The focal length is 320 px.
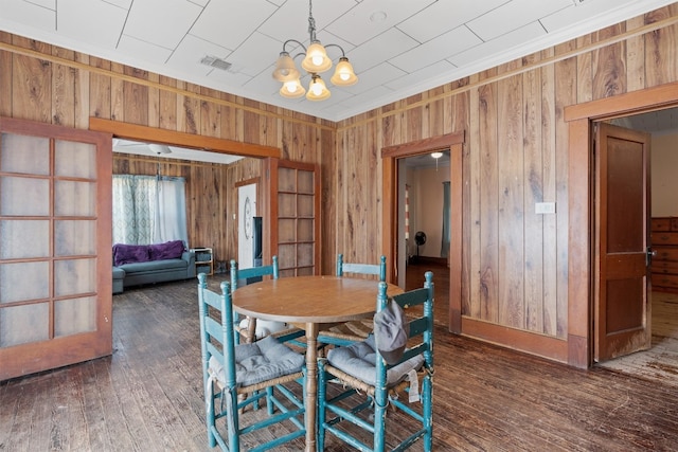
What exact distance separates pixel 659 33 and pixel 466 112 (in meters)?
1.46

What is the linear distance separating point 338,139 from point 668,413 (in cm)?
434

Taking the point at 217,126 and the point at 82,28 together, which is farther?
the point at 217,126

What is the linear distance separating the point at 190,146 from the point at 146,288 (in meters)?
3.79

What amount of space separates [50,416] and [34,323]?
1.00m

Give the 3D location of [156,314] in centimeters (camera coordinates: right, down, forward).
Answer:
(-246, 120, 436)

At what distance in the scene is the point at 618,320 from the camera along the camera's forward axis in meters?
2.94

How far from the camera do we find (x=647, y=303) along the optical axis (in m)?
3.09

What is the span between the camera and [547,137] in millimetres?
2904

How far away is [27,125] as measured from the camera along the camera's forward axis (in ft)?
8.59

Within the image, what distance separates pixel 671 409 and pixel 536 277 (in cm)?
117

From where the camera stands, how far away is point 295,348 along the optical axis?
10.1 ft

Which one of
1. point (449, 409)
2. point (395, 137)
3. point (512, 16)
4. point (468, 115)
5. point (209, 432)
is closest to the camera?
point (209, 432)

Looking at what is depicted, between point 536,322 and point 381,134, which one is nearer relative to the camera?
point 536,322

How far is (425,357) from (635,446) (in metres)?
1.28

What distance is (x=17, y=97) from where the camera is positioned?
2637 millimetres

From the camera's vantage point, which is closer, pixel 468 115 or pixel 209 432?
pixel 209 432

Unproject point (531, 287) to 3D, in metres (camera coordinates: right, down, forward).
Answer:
(1.78, 0.57, 3.00)

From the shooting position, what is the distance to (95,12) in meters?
2.48

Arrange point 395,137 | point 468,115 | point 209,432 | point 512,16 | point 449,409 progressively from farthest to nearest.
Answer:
point 395,137
point 468,115
point 512,16
point 449,409
point 209,432

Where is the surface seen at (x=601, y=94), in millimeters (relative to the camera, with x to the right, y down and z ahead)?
(2117, -1061, 2621)

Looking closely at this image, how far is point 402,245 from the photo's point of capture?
451 centimetres

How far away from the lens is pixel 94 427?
1.96 m
